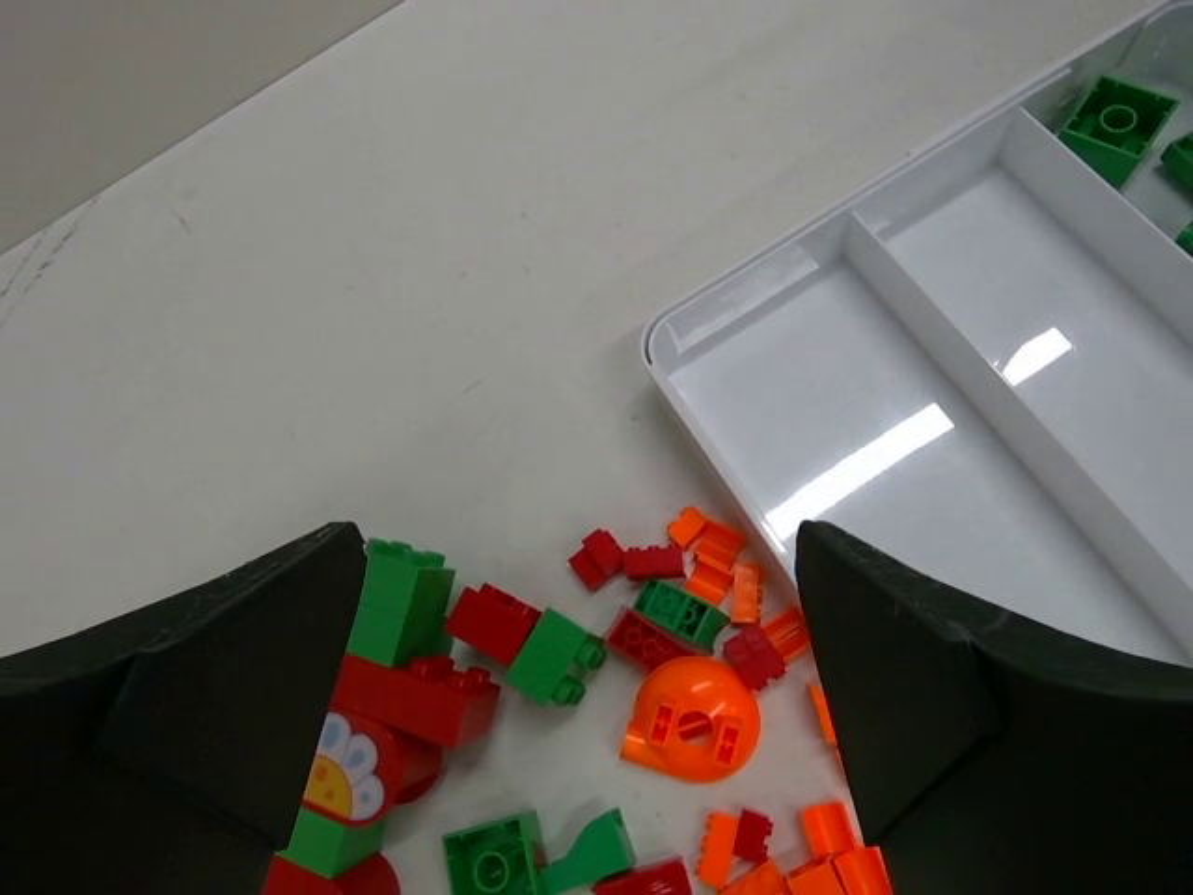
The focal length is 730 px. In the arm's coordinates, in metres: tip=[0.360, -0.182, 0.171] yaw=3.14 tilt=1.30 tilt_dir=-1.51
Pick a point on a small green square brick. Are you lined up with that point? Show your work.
Small green square brick: at (694, 619)
Going straight down, the gripper lands at: (670, 645)
Gap right in the picture ≈ 0.010 m
Gap up in the picture ≈ 0.009 m
Picture right, in the arm's axes = (cos(yaw), sin(yaw)) = (cos(3.14), sin(3.14)) = (-1.000, 0.002)
Picture up, in the arm's axes = (-sin(yaw), cos(yaw)) = (-0.002, -1.000)
Move = gap right × picture right + gap up × picture up = 0.010 × (-1.000, 0.002) + 0.009 × (-0.002, -1.000) = (-0.010, -0.009) m
Target = tip + move = (0.360, -0.182) + (-0.010, -0.009) = (0.350, -0.191) m
Distance to move = √((-0.010)² + (-0.009)²) = 0.013 m
Lined up (within 0.02 m)? 0.013 < 0.02, so yes
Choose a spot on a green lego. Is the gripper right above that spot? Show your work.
Green lego: at (1121, 116)
Going straight down, the gripper lands at: (670, 645)
Gap right in the picture ≈ 0.198 m
Gap up in the picture ≈ 0.199 m
Picture right, in the arm's axes = (cos(yaw), sin(yaw)) = (cos(3.14), sin(3.14)) = (-1.000, 0.002)
Picture up, in the arm's axes = (-sin(yaw), cos(yaw)) = (-0.002, -1.000)
Move = gap right × picture right + gap up × picture up = 0.198 × (-1.000, 0.002) + 0.199 × (-0.002, -1.000) = (-0.198, -0.199) m
Target = tip + move = (0.360, -0.182) + (-0.198, -0.199) = (0.162, -0.381) m
Distance to move = √((-0.198)² + (-0.199)²) = 0.281 m
Lined up (within 0.02 m)? 0.281 ≥ 0.02, so no
